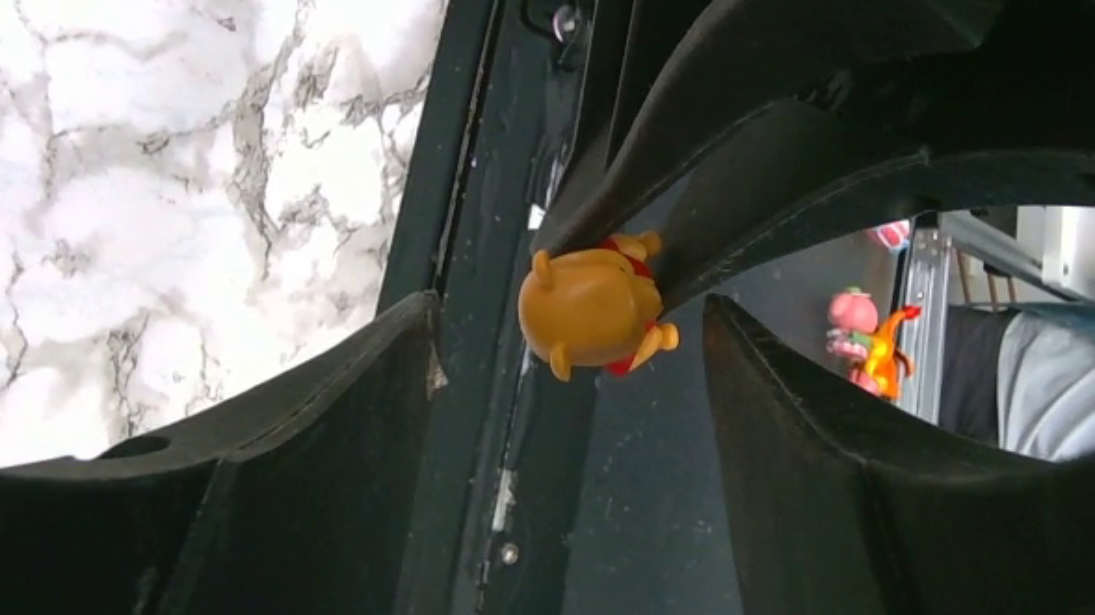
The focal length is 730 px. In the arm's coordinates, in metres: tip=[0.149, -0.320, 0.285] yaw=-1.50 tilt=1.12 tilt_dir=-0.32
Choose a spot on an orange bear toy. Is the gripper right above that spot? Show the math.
Orange bear toy: pixel (588, 307)
Where the gripper would land: (568, 306)
Offset right in the picture: about -0.005 m, ignoring height (the point only appears right of the landing spot because of the viewpoint)
Offset up in the picture: about 0.000 m
Picture right, in the arm's axes = (cos(yaw), sin(yaw)) = (cos(-1.50), sin(-1.50)) = (0.071, -0.997)
Picture up, in the arm's axes = (-sin(yaw), cos(yaw)) = (0.997, 0.071)
Move = offset right * picture right + offset up * picture up = -0.005 * (0.071, -0.997) + 0.000 * (0.997, 0.071) = (0.000, 0.005) m
New position = tip + move = (0.149, -0.320) + (0.000, 0.005) = (0.149, -0.315) m
Length of the move = sqrt(0.000^2 + 0.005^2) = 0.005 m
Lined up (within 0.02 m)? 0.005 < 0.02, so yes
